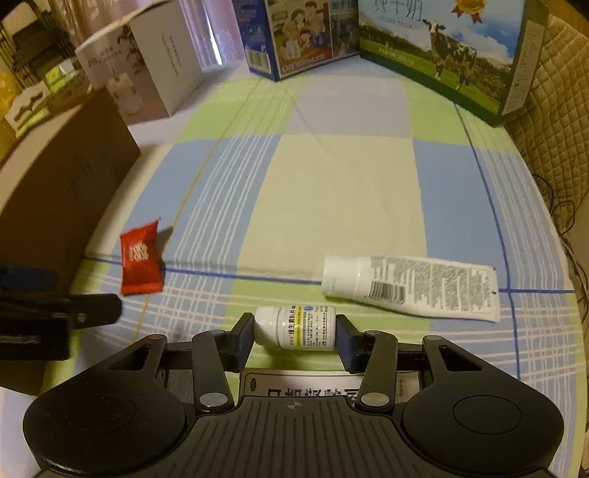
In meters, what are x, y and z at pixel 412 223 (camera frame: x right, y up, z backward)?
(0.096, 0.025, -0.208)

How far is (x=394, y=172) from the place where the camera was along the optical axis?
238mm

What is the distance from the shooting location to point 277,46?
0.312 metres

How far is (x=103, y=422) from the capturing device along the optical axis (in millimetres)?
40

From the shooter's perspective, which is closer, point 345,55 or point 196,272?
point 196,272

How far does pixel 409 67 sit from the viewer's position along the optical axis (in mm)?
318

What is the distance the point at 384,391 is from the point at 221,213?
0.212 meters

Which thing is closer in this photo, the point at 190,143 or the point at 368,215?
the point at 368,215

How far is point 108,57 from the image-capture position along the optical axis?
0.248 metres

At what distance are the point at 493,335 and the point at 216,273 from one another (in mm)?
216

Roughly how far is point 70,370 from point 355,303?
26.1 centimetres

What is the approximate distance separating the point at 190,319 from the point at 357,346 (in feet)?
0.458

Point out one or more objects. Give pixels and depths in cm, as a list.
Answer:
- desk (350, 191): 23.3 cm
- small white pill bottle (296, 327): 13.0 cm

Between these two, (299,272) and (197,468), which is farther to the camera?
(299,272)

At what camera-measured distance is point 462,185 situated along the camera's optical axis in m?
0.221

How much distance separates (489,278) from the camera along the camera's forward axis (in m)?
0.170

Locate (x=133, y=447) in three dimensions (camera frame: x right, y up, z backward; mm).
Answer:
(-31, -37, -36)

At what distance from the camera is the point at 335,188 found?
23.7cm
